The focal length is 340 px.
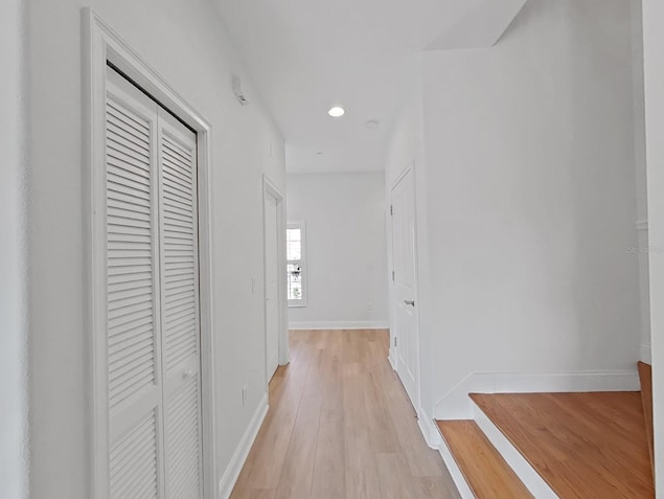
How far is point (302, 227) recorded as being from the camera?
5.63 metres

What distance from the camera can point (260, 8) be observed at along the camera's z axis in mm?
1755

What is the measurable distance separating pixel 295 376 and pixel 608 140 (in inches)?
128

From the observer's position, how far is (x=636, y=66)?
2.14 metres

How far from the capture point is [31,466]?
2.24 ft

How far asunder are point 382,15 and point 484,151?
1013 millimetres

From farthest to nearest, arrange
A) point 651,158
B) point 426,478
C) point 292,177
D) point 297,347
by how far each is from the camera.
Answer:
point 292,177, point 297,347, point 426,478, point 651,158

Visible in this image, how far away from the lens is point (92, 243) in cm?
85

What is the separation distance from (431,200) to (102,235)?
1.80 metres

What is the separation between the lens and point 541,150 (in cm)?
216

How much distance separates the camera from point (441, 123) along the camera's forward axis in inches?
85.8

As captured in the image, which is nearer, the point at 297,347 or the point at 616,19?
the point at 616,19

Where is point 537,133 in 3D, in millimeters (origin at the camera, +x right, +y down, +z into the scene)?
(1319, -744, 2165)

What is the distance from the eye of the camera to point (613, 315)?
7.05 feet

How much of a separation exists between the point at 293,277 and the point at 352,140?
2583 millimetres

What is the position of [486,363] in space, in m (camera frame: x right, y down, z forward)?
(0.99, 0.73, 2.16)

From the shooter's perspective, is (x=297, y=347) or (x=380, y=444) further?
(x=297, y=347)

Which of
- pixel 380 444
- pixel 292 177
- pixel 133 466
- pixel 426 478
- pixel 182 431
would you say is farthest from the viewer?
pixel 292 177

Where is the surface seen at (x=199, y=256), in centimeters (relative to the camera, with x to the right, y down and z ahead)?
(-65, 4, 165)

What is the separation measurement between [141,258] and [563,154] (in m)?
2.44

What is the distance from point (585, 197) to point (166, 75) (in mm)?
2427

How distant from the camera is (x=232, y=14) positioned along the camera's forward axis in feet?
5.84

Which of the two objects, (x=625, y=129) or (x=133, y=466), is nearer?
(x=133, y=466)
